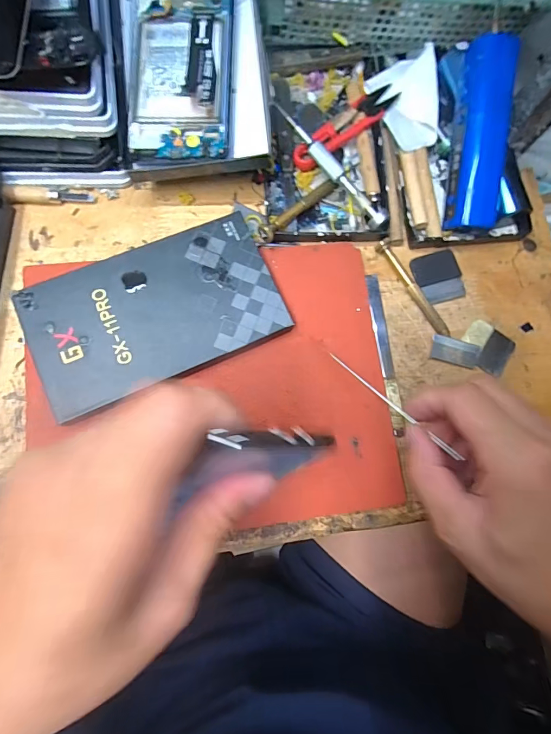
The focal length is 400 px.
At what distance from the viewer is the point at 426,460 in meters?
0.23

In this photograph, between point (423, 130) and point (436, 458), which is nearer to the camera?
point (436, 458)

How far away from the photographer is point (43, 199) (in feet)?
0.98

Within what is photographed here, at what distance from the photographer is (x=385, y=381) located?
305mm

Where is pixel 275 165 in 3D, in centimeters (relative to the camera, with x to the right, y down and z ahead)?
(0.0, -16.5, 32.6)

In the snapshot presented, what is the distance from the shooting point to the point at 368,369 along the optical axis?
30.5cm

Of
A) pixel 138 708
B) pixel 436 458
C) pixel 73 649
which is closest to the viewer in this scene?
pixel 73 649

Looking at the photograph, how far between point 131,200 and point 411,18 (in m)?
0.26

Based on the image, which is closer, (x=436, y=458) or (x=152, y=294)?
(x=436, y=458)

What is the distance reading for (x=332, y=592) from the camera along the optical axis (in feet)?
1.34

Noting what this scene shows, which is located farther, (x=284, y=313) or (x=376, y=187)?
(x=376, y=187)

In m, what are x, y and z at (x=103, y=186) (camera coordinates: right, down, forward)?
(-0.135, -0.141, 0.312)

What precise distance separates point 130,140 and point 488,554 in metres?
0.33

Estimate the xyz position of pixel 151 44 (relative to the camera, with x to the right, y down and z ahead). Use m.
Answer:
(-0.086, -0.225, 0.277)

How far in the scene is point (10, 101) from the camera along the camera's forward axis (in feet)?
0.81

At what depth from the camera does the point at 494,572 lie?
0.19m

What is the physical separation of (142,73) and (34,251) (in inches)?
5.82

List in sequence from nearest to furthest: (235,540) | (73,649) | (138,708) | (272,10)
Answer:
(73,649)
(235,540)
(272,10)
(138,708)

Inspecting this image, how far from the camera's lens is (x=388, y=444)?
0.956 ft

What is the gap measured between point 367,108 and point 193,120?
147 mm

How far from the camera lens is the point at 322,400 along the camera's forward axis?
0.30 metres

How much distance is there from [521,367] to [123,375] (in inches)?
11.96

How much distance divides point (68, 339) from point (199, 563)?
0.18m
